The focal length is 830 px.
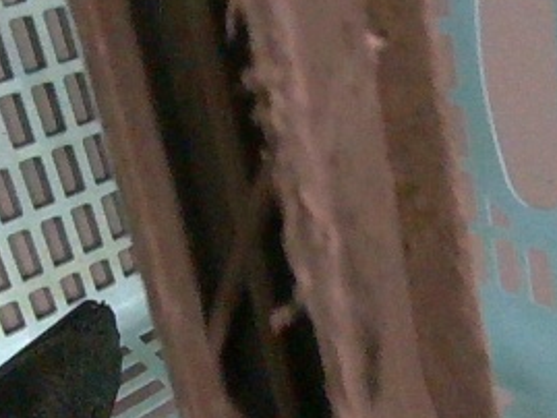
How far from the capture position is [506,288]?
0.328 meters

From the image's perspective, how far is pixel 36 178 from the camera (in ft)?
1.143

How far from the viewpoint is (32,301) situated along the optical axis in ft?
1.185

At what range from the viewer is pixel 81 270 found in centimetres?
36.6

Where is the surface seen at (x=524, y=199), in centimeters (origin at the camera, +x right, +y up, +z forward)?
(9.4, 0.4, 30.9)

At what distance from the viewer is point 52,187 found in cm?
35.0

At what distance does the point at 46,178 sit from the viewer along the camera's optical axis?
1.141 ft

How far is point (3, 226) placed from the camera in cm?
34.3

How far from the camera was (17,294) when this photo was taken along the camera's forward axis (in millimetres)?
353

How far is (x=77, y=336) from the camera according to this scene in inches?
3.67
